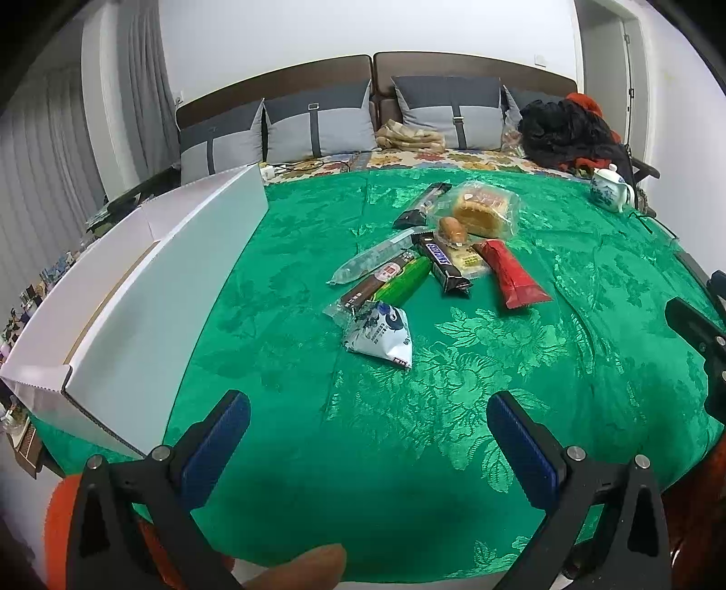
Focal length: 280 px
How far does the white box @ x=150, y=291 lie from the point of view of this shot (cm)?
The depth is 17.7cm.
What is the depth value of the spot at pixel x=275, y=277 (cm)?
Around 30.9cm.
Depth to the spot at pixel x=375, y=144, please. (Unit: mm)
The camera is 1159mm from the spot at pixel x=375, y=144.
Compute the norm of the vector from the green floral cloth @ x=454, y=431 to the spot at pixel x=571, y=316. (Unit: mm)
Roughly 166mm.
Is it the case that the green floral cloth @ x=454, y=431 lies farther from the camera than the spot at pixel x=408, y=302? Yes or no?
No
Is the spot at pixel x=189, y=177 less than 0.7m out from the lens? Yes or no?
No
